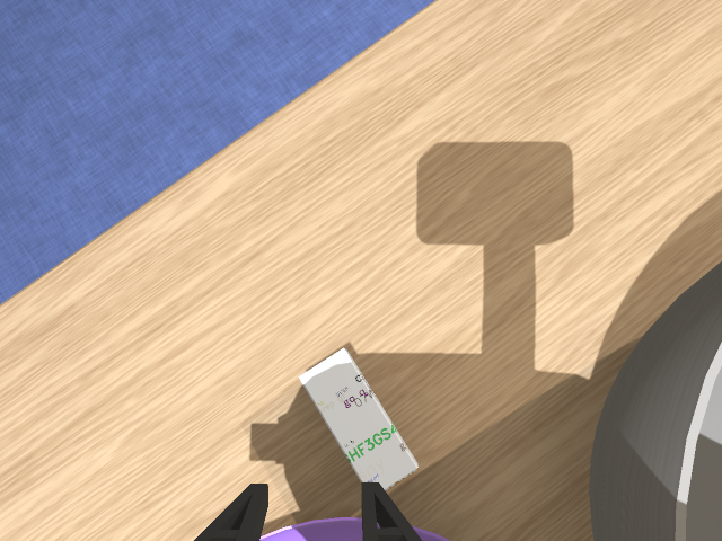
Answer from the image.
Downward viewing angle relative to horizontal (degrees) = 78
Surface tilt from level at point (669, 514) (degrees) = 89
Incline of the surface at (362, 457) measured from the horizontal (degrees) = 0
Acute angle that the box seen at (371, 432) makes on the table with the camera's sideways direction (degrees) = 58
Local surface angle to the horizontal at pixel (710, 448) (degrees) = 0
